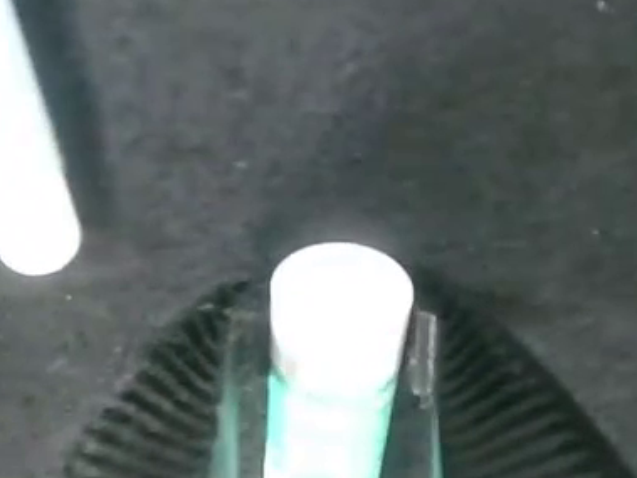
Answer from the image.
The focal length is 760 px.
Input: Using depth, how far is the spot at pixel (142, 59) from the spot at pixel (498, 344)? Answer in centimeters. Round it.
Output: 6 centimeters
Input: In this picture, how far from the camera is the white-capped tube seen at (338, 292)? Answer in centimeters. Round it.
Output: 12 centimeters
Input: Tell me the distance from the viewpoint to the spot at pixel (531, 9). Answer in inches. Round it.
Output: 3 inches
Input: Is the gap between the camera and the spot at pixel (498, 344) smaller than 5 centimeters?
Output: nope
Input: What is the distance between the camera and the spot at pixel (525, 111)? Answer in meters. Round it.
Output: 0.10 meters
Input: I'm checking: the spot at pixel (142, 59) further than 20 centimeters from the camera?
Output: nope
